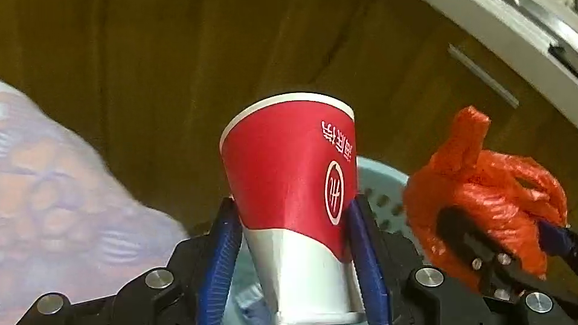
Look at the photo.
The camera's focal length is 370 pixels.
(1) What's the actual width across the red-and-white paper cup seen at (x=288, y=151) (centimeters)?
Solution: My estimate is 3.4 cm.
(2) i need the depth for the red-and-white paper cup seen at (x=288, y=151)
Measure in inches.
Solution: The red-and-white paper cup seen at (x=288, y=151) sits about 4.4 in away.
